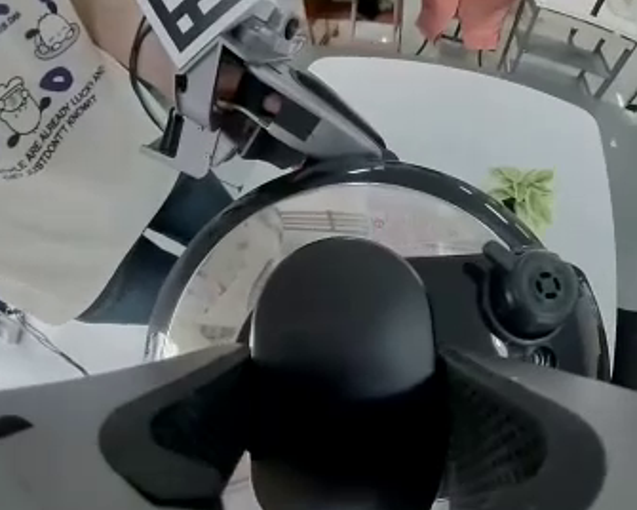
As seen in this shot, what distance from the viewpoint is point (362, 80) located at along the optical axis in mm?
477

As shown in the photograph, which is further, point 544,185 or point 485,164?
point 485,164

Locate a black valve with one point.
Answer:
(535, 284)

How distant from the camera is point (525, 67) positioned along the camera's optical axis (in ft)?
4.722

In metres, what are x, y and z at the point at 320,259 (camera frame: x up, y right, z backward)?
(-0.002, 0.001, -0.096)

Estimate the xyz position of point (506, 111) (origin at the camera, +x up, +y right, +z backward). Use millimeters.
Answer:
(252, 339, -412)

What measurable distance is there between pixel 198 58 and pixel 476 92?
51.4cm

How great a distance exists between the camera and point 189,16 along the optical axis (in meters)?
0.118

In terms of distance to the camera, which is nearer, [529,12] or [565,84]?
[529,12]

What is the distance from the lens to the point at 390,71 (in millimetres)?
477

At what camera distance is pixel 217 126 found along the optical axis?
16.2cm

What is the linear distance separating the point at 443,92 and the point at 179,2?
0.482 metres

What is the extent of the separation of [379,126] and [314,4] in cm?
170.1

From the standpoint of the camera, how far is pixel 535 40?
122.3 cm

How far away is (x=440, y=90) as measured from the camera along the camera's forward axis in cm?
44.8

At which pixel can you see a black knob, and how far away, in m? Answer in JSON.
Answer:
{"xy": [341, 333], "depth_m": 0.088}

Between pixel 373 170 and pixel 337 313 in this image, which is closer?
pixel 337 313

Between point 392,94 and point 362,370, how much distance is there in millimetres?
508

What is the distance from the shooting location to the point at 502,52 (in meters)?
1.567
